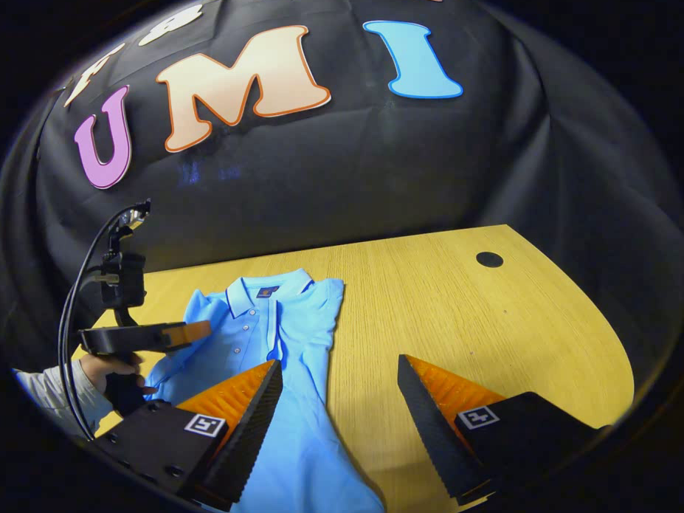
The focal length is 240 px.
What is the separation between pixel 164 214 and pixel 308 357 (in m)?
0.497

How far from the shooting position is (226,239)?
20.28 inches

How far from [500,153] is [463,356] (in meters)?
0.541

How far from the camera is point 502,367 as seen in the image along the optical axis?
20.5 centimetres

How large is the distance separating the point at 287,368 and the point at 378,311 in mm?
161

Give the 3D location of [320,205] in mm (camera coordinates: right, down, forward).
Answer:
(-45, -122, 485)

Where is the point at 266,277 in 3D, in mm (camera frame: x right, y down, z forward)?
(-152, 47, 460)

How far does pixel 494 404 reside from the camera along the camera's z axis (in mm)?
64

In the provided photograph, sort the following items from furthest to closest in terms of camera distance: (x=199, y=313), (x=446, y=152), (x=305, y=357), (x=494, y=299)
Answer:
(x=446, y=152) → (x=199, y=313) → (x=494, y=299) → (x=305, y=357)

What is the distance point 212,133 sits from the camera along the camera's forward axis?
0.363m

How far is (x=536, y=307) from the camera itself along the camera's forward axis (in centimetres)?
26.6

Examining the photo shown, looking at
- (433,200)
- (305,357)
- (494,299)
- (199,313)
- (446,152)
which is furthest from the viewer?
(433,200)

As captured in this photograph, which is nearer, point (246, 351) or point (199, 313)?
point (246, 351)

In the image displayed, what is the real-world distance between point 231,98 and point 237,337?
50.3cm

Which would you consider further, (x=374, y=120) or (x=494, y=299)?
(x=374, y=120)

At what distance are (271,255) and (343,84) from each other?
0.464 m

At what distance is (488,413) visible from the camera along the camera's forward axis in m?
0.059

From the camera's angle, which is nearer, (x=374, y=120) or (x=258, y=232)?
(x=374, y=120)

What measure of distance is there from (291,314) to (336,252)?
20.5 cm

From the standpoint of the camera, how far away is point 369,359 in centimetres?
26.5

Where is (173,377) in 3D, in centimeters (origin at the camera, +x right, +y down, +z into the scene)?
(-25.3, 20.4, 24.0)

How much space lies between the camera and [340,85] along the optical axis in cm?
34.5

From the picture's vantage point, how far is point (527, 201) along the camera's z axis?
516 mm
